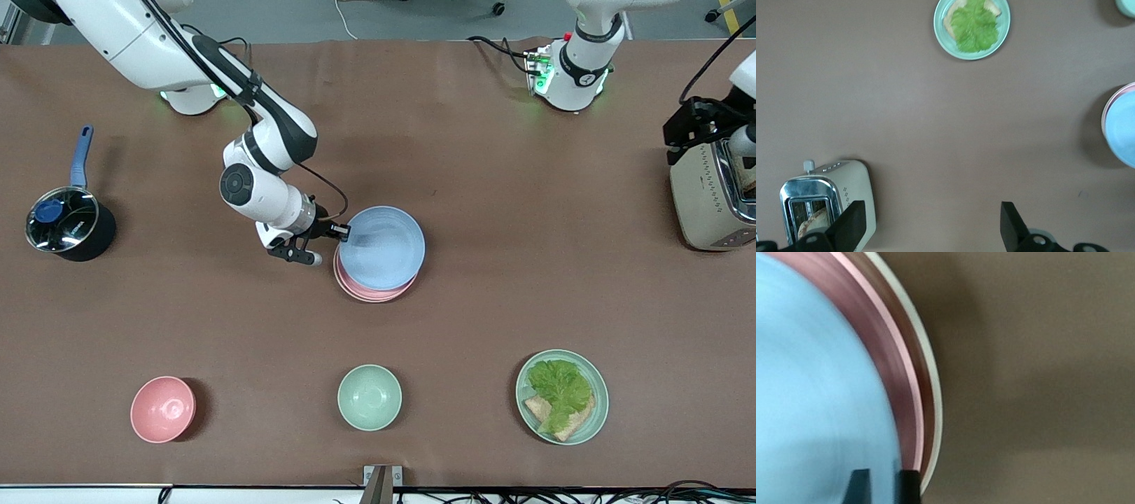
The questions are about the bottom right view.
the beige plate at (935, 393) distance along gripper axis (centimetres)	2.6
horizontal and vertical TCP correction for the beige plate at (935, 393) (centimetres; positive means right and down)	(2.2, -3.6)
